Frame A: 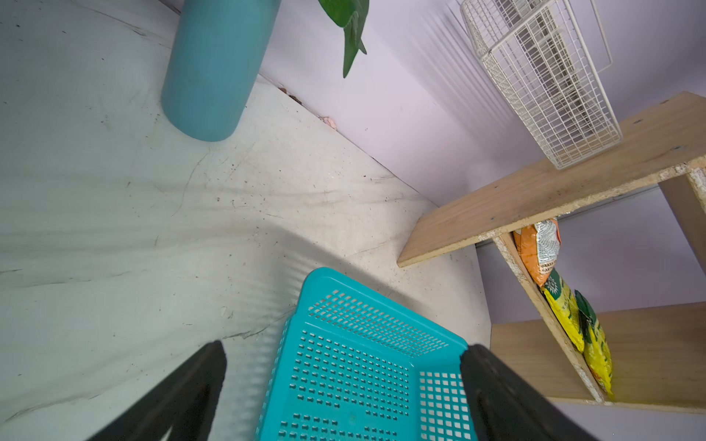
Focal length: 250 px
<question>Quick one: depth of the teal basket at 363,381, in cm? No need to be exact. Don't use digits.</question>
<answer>thirty-nine centimetres</answer>
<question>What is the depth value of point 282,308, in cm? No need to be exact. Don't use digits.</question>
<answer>thirty-five centimetres</answer>
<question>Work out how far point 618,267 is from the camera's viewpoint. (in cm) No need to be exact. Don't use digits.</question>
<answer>sixty-four centimetres</answer>
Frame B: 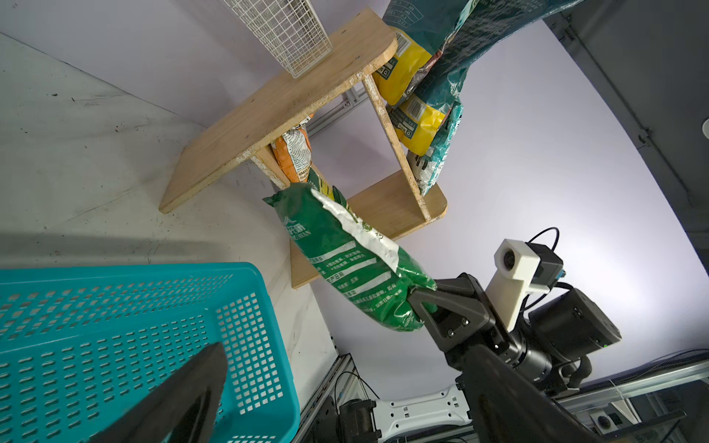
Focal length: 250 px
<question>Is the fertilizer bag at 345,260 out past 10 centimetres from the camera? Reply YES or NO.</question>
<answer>YES</answer>
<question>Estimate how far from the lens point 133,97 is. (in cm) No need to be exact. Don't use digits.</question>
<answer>fifty-one centimetres</answer>
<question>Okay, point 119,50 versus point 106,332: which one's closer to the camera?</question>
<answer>point 106,332</answer>
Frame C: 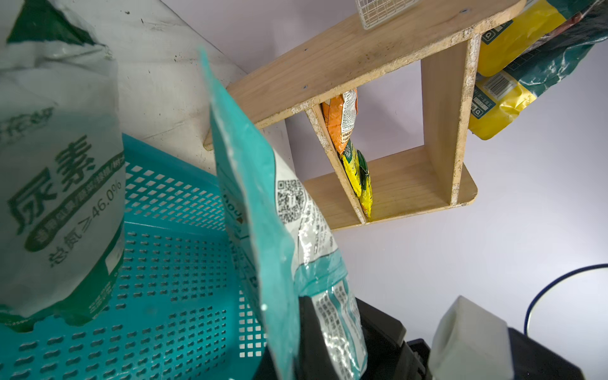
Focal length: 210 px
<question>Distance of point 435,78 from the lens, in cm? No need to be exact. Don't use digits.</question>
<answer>forty centimetres</answer>
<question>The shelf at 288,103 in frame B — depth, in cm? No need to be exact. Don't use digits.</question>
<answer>forty-one centimetres</answer>
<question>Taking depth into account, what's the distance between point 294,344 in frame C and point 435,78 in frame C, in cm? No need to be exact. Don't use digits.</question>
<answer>forty-eight centimetres</answer>
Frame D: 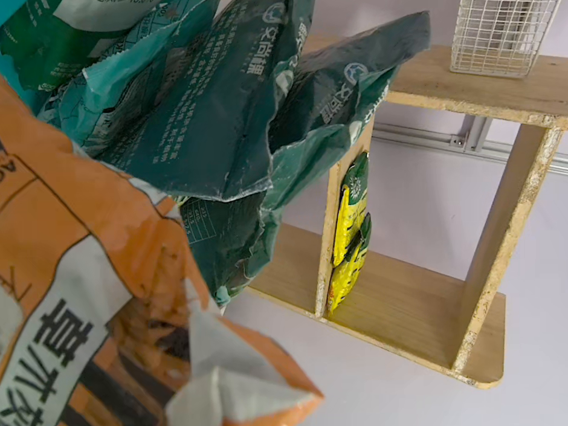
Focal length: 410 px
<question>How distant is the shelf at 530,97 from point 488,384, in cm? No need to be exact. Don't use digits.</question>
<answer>thirty-nine centimetres</answer>
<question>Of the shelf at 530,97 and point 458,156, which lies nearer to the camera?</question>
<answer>the shelf at 530,97</answer>
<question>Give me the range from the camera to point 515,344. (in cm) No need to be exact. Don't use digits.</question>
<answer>eighty-two centimetres</answer>
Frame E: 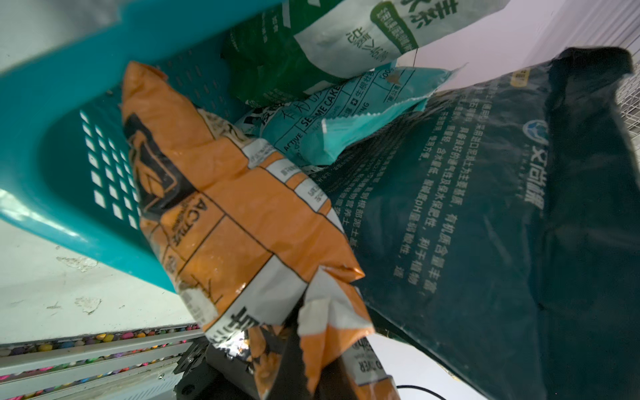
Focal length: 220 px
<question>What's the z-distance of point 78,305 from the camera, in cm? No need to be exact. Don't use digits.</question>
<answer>twenty-two centimetres</answer>
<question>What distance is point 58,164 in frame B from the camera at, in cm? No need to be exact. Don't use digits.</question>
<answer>thirty-five centimetres</answer>
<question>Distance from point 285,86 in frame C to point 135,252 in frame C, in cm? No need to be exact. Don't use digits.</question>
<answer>thirty-one centimetres</answer>
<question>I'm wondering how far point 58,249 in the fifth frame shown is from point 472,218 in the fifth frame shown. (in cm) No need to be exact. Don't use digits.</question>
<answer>twenty-nine centimetres</answer>
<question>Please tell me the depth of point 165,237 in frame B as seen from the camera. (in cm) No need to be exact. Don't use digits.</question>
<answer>forty-four centimetres</answer>
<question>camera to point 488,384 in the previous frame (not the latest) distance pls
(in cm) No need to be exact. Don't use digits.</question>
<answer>sixty-six centimetres</answer>
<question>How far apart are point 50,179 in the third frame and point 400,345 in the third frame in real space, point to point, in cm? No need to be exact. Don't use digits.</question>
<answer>twenty-three centimetres</answer>
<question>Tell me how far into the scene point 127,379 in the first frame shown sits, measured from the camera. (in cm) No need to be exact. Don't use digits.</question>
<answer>twenty-three centimetres</answer>
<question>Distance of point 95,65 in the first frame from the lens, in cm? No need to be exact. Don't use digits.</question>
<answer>thirty-one centimetres</answer>
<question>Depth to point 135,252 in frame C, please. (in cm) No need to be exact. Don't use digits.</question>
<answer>twenty-five centimetres</answer>
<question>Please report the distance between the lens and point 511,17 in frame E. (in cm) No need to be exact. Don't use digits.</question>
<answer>thirty-seven centimetres</answer>
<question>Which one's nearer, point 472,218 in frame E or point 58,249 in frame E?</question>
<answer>point 472,218 in frame E</answer>
